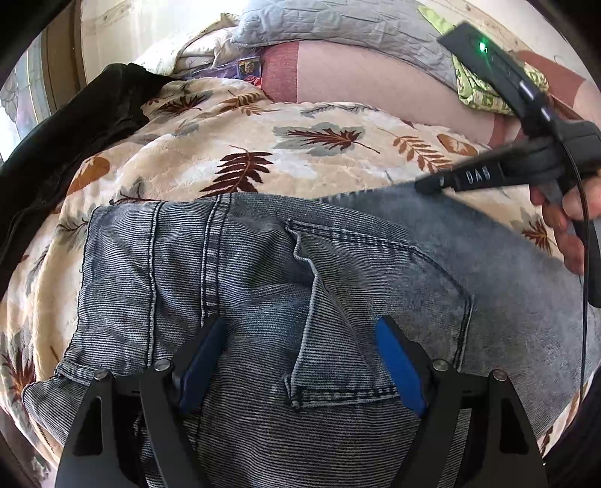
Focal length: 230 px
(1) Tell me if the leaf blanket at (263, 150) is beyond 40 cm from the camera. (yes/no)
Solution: no
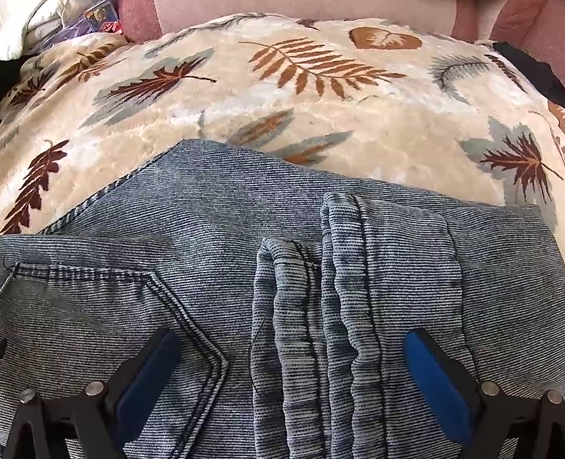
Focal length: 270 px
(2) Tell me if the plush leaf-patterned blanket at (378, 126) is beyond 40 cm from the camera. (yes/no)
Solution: no
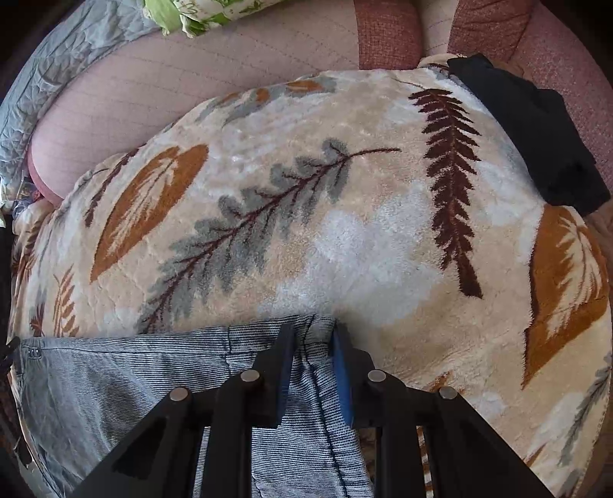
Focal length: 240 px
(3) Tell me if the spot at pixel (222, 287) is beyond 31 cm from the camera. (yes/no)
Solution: no
